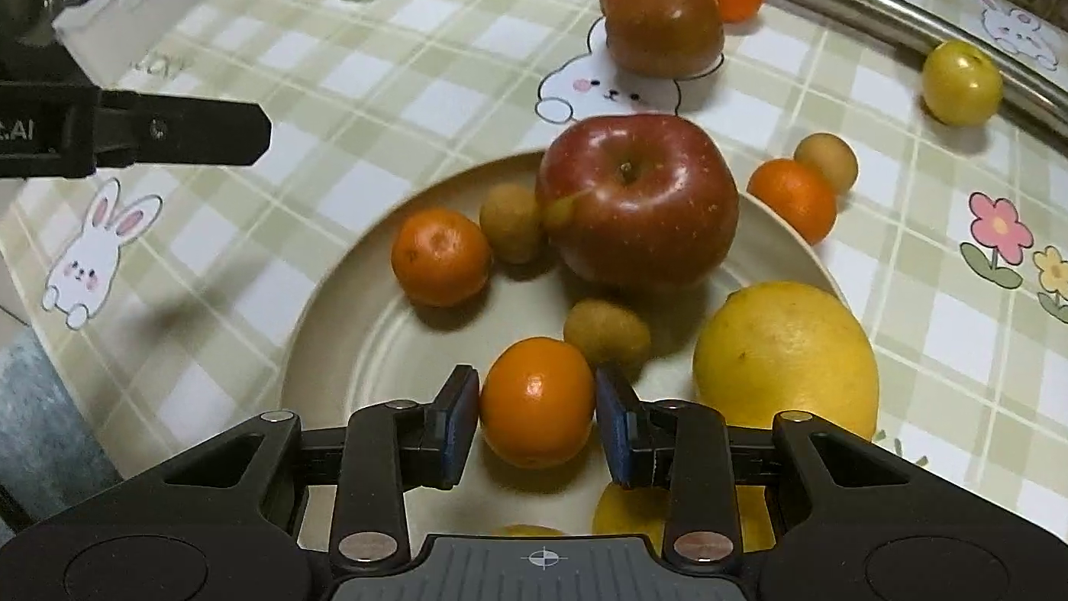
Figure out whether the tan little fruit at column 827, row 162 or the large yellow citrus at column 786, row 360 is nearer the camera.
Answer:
That's the large yellow citrus.
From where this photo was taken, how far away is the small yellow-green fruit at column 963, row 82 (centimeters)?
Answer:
Maybe 21.8 cm.
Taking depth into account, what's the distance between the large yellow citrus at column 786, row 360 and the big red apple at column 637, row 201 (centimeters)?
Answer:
roughly 6.3 cm
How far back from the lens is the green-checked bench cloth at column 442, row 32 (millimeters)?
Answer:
Close to 315 mm.
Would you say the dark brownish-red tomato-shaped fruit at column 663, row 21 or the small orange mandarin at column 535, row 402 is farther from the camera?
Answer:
I think the dark brownish-red tomato-shaped fruit.
